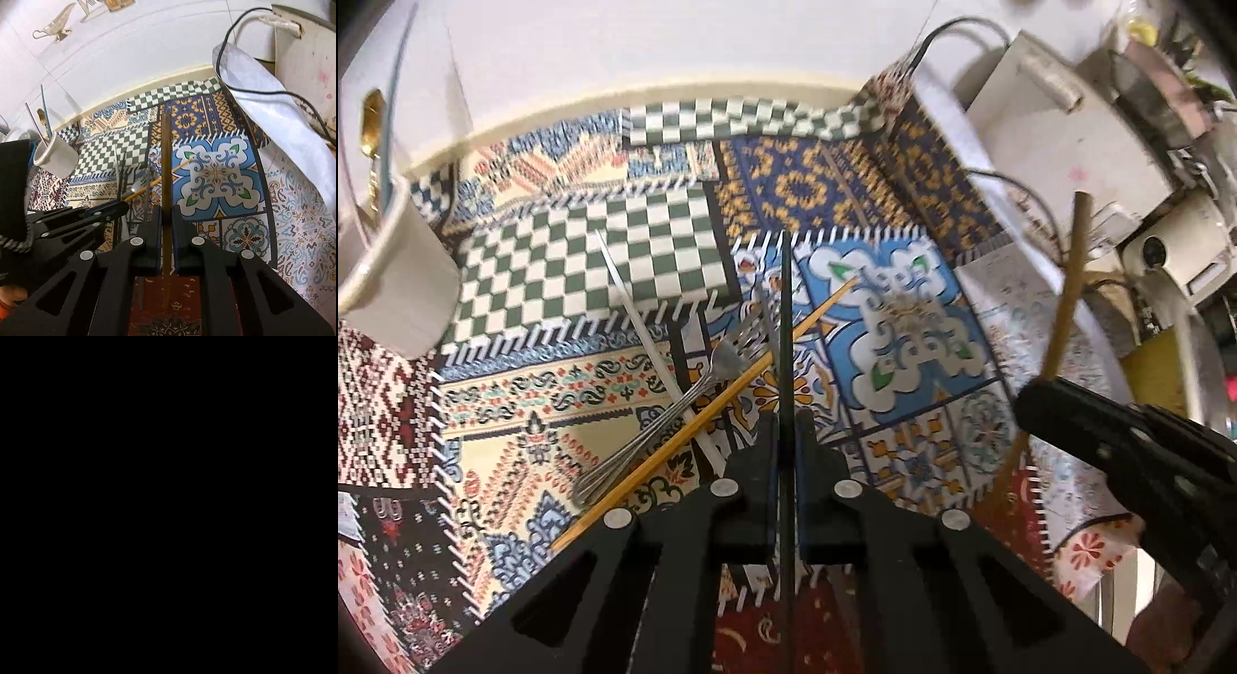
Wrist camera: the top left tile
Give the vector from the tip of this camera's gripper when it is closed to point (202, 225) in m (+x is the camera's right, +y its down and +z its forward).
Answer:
(0.049, 0.037, 0.070)

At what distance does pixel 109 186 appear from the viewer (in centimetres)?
28.1

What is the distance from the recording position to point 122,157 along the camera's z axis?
0.305 metres

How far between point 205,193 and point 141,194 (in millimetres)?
101

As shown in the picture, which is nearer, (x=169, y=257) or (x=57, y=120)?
(x=169, y=257)

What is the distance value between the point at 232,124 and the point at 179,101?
0.132m

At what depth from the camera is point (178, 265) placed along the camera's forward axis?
0.217ft

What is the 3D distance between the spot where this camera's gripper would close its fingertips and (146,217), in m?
0.107

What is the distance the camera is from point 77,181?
0.319 metres

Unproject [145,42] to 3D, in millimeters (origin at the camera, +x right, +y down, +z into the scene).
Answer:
(-46, -266, 258)

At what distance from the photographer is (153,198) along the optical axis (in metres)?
0.241

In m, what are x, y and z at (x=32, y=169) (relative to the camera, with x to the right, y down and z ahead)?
(-0.468, 0.003, 0.402)

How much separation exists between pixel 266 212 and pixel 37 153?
0.478 m

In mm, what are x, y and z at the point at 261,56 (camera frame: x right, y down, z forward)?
(224, -267, 262)

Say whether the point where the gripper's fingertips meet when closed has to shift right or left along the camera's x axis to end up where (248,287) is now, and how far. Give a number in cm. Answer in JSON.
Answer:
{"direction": "right", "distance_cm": 3.6}

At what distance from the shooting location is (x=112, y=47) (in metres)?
0.260

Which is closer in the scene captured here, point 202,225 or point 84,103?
point 202,225

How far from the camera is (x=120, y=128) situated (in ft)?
1.163

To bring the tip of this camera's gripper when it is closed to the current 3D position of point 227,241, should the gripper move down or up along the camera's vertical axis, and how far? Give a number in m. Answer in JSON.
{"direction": "down", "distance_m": 0.053}

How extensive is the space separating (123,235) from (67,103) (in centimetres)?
39.9

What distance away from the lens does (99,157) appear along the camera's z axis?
1.082 feet

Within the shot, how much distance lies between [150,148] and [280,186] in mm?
228

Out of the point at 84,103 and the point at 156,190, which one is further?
the point at 84,103

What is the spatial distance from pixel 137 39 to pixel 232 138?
0.915 feet

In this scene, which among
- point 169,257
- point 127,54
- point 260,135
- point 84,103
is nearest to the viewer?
point 169,257

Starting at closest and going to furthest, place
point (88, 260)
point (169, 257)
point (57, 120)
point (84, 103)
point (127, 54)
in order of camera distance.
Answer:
point (88, 260) → point (169, 257) → point (127, 54) → point (84, 103) → point (57, 120)

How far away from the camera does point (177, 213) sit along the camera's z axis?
0.106 meters
